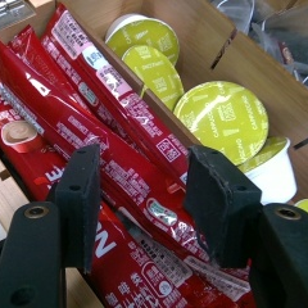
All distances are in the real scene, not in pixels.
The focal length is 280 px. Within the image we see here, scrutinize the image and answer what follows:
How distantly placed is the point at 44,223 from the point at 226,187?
46 millimetres

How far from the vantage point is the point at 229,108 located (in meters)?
0.171

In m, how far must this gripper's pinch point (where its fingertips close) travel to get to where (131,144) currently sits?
0.015

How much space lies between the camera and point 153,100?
128mm

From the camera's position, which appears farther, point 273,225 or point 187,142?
point 187,142

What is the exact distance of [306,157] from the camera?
0.174 meters

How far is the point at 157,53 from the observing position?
0.179m

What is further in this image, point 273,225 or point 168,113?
point 168,113

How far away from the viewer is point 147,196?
0.111 metres

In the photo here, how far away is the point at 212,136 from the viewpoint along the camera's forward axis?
16.6 centimetres

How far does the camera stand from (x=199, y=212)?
0.088 metres

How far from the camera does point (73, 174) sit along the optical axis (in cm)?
7.6

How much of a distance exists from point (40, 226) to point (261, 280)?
0.180 ft

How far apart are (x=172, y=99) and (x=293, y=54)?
0.279 feet

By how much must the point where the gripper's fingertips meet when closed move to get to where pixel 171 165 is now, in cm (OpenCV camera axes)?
(1.1, -0.3, 0.2)

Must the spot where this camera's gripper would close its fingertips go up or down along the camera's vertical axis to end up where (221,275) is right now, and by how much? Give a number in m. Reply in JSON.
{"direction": "down", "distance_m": 0.035}

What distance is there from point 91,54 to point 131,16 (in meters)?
0.070

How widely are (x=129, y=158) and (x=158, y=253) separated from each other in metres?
0.039

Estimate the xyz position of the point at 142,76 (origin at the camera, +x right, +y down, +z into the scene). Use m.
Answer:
(-0.007, -0.045, 0.163)

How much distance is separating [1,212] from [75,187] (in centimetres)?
4.2

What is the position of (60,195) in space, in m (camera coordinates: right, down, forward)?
(-0.024, 0.011, 0.069)

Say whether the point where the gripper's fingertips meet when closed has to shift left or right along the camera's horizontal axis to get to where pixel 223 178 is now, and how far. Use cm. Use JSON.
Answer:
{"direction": "right", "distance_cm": 2.3}

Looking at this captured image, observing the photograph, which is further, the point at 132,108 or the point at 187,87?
the point at 187,87

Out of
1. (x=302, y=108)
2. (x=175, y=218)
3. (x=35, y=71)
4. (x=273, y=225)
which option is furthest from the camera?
(x=302, y=108)

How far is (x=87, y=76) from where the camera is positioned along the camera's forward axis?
5.01 inches

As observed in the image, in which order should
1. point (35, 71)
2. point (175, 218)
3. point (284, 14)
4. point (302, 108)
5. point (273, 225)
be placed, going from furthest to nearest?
point (284, 14), point (302, 108), point (35, 71), point (175, 218), point (273, 225)

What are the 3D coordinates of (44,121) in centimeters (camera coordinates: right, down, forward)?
(-4.7, -1.4, 11.5)
